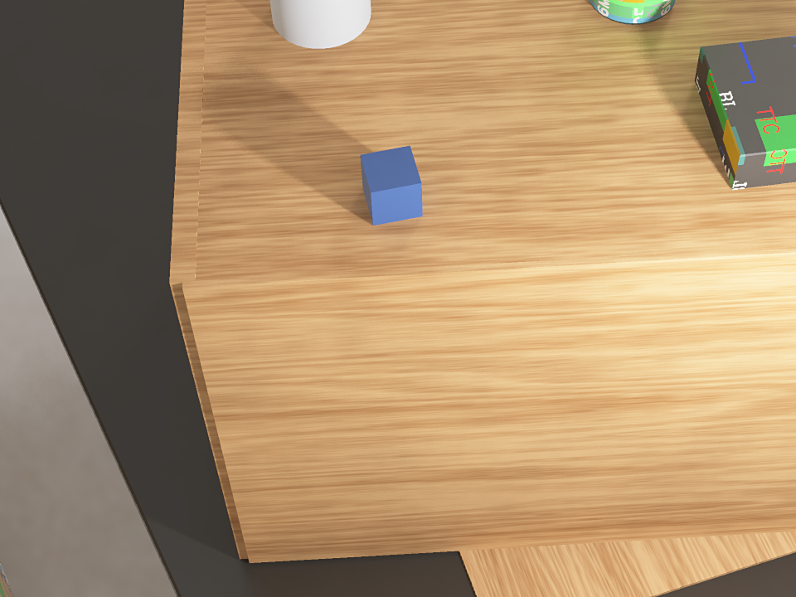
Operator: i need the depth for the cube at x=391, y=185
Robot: 800 mm
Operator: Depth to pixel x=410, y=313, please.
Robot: 827 mm
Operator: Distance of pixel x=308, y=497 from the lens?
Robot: 984 mm
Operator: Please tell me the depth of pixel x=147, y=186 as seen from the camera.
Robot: 1268 mm
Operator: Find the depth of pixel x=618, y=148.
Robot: 847 mm
